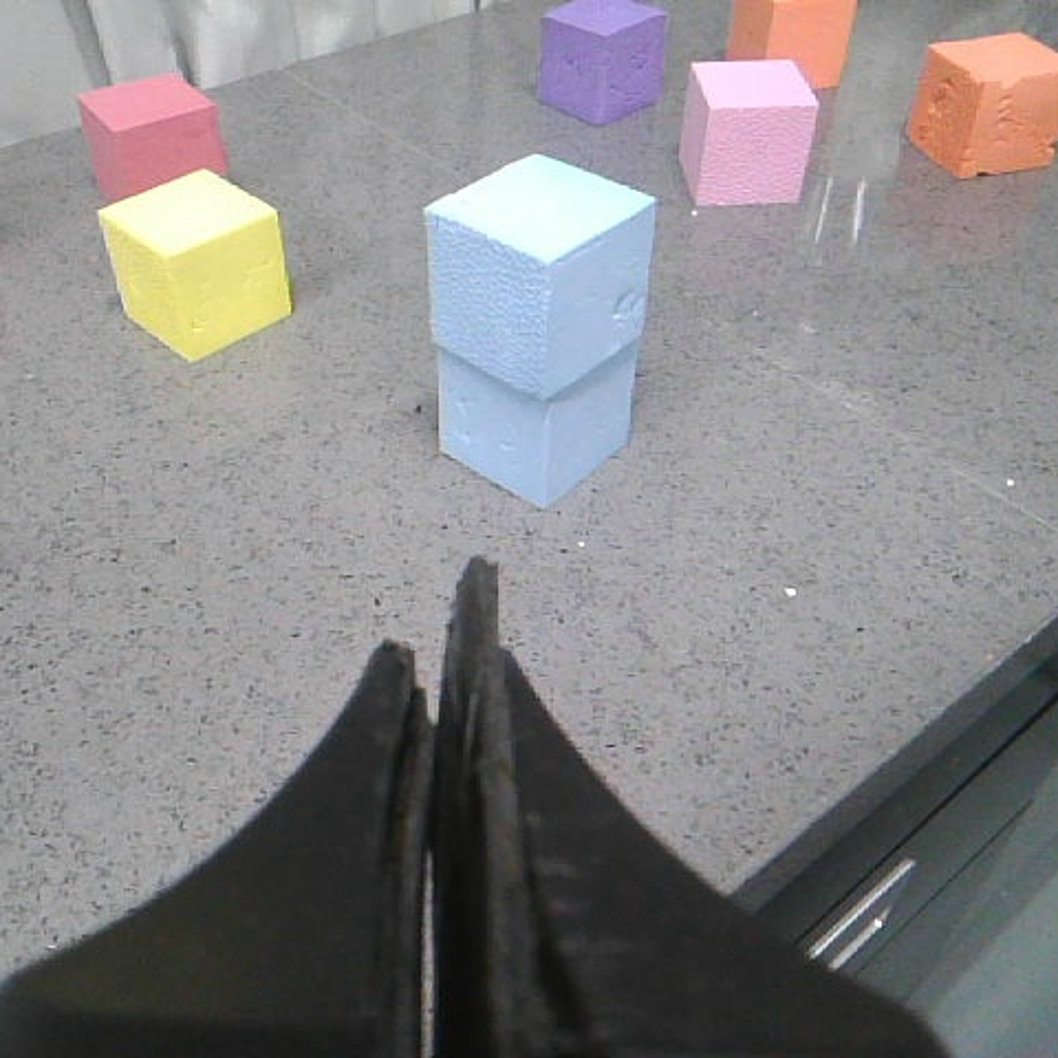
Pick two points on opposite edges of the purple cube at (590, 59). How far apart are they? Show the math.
True size ≈ 8.0 cm
Edges: (540, 56), (661, 65)
Size in the image = √((661 - 540)² + (65 - 56)²) = 121 px
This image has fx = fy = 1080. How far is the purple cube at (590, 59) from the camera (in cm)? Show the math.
Depth = focal length × true size / size in the image = 1080 × 8.0 / 121 = 71.4 cm
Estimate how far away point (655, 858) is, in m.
0.075
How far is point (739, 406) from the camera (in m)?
0.491
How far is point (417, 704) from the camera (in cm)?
10.9
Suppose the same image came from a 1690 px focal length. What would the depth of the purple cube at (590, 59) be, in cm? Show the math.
Depth = focal length × true size / size in the image = 1690 × 8.0 / 121 = 111.7 cm
